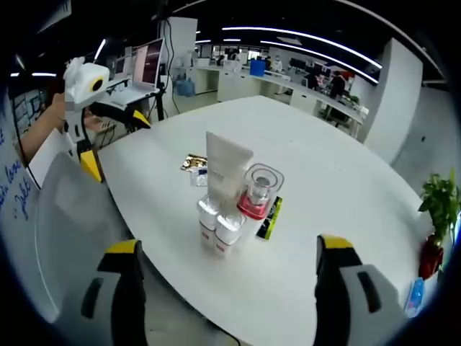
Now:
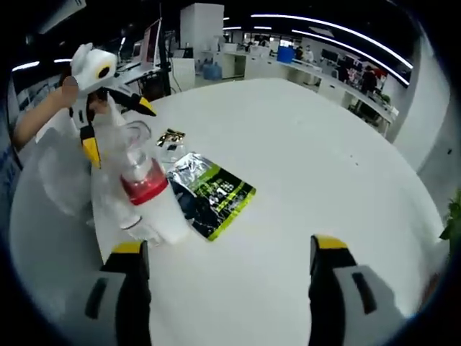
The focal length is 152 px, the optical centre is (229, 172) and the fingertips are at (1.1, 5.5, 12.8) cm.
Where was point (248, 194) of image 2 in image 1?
[277, 204]
